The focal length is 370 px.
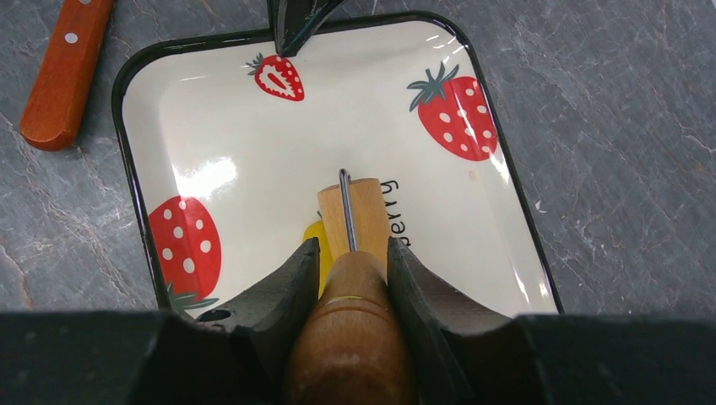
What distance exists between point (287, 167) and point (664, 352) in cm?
24.0

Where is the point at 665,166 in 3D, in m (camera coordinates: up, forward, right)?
(0.036, 0.350, 0.300)

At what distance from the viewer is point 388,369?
0.078 metres

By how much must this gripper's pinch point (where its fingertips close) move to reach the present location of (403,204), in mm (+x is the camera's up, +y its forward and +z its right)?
(17, 125, 36)

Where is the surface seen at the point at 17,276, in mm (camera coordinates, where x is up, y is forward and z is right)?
(-42, 211, -198)

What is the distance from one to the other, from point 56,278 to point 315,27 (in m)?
0.225

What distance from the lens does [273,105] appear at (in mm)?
261

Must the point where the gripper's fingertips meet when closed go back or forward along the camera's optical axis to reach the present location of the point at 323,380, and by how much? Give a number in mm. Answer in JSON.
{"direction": "back", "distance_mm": 75}

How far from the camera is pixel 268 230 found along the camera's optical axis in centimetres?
24.7

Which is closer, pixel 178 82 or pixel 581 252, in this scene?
pixel 178 82

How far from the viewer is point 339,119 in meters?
0.272

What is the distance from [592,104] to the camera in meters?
0.340

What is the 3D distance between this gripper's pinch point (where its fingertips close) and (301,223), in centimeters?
11.0

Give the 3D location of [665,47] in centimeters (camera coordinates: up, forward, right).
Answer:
(16.3, 37.6, 32.2)

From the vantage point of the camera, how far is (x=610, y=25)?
0.362 metres

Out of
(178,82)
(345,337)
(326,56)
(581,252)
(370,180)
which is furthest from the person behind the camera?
(581,252)

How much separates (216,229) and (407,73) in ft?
0.613

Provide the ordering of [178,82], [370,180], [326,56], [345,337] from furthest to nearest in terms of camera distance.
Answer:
[326,56] → [178,82] → [370,180] → [345,337]

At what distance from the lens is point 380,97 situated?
283 mm

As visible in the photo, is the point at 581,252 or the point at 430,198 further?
the point at 581,252

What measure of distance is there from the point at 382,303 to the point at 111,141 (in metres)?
0.223

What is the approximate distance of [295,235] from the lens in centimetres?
25.1

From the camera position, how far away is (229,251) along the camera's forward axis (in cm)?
23.9

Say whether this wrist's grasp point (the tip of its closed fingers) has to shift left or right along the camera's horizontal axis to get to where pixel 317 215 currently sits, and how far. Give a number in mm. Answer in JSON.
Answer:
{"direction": "left", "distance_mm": 26}

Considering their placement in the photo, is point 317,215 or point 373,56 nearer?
point 317,215

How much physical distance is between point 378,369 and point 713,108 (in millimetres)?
495

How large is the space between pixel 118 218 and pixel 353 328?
0.682 ft
